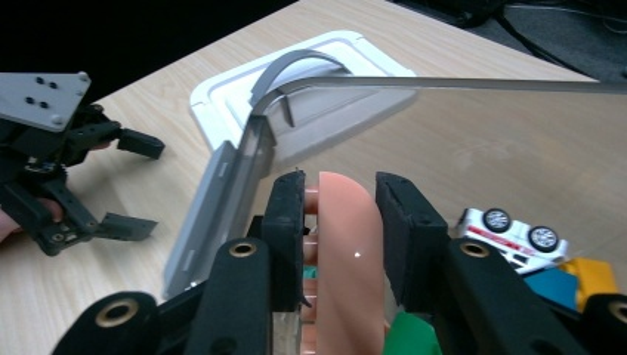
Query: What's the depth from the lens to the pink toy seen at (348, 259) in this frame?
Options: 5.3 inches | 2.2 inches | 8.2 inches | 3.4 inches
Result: 3.4 inches
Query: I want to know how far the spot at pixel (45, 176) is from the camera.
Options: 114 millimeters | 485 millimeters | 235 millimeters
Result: 235 millimeters
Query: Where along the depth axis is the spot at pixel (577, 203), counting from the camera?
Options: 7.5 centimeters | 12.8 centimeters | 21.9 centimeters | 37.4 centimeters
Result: 21.9 centimeters
